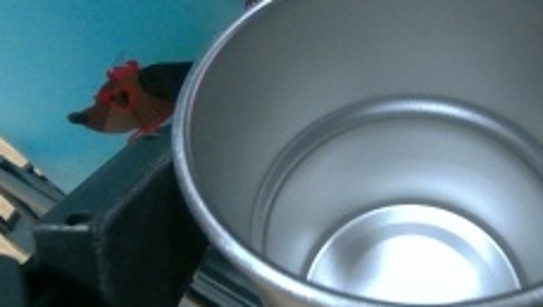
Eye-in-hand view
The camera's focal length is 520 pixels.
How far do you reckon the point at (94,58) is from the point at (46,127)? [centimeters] The distance is about 2.4cm.
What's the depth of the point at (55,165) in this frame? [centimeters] Roughly 13.1cm from the viewpoint.
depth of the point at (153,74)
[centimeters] 11.0cm or so.
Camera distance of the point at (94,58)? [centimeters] Maybe 10.1cm.
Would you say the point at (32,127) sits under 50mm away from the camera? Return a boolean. False
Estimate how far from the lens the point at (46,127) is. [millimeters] Maybe 116mm.
